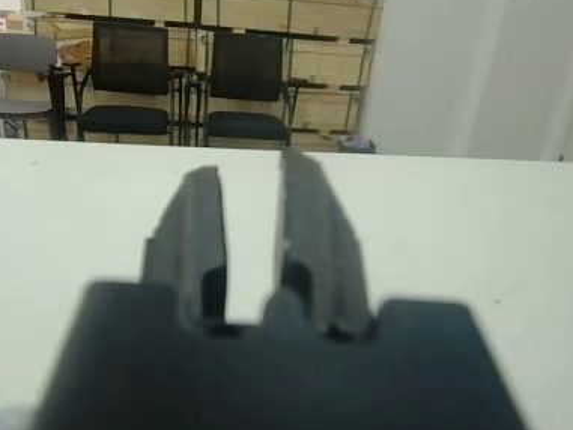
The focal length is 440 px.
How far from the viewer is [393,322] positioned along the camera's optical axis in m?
0.063

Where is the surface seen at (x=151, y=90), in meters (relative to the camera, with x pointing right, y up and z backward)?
(-0.778, 0.715, -2.487)

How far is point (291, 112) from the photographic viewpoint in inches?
112.40

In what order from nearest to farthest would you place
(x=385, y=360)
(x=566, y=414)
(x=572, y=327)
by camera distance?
1. (x=385, y=360)
2. (x=566, y=414)
3. (x=572, y=327)

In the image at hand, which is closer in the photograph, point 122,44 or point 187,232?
point 187,232

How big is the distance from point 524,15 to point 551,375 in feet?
8.394

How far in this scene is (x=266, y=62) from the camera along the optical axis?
8.416ft

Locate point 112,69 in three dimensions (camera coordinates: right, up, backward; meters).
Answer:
(-0.978, 0.816, -2.409)

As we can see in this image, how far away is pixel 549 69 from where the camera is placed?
2433 millimetres

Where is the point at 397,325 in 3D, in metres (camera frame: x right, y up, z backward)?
(0.015, -0.015, -0.062)

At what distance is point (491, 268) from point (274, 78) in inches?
93.33

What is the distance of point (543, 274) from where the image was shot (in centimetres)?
39.3

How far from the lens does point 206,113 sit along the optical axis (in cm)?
262.6

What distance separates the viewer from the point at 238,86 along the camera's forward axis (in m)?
2.577

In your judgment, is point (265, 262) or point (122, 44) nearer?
point (265, 262)

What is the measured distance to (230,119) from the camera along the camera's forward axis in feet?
7.950

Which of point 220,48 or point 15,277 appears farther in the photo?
point 220,48

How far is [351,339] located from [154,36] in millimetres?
2647

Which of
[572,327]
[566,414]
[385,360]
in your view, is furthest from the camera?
[572,327]

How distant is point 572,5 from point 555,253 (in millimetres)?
2476

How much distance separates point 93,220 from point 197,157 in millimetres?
231

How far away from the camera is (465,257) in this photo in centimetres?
40.8

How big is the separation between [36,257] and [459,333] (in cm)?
34.0
